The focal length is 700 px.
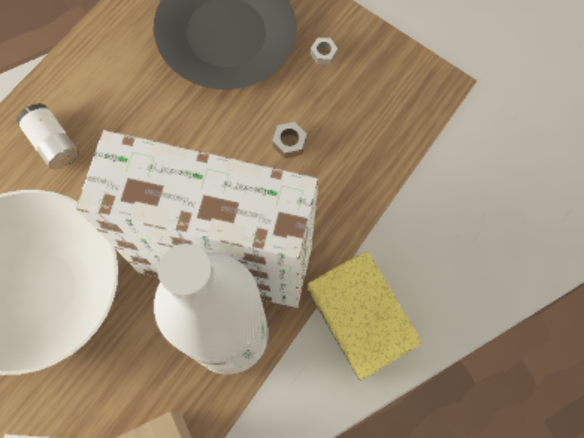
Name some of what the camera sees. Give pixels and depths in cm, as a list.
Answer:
- sponge [363, 316]: 67.7 cm
- box [202, 210]: 51.1 cm
- bowl [18, 283]: 71.1 cm

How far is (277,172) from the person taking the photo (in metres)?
0.519

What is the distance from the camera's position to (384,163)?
2.464ft

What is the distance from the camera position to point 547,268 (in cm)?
71.9

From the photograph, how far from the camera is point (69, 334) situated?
27.08 inches

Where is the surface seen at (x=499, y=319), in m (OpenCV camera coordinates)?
(0.214, 0.103, 0.704)

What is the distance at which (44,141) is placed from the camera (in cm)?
72.3

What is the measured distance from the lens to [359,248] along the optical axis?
72.6 cm

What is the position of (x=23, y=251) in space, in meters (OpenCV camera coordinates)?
(-0.263, 0.032, 0.719)

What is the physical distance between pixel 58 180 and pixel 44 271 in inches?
3.79

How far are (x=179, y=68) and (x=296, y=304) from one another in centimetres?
28.6

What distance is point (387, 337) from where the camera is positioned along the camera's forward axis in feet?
2.201

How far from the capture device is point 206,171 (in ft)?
1.704

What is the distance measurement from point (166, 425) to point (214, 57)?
1.287ft

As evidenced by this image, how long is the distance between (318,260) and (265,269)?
0.537 ft
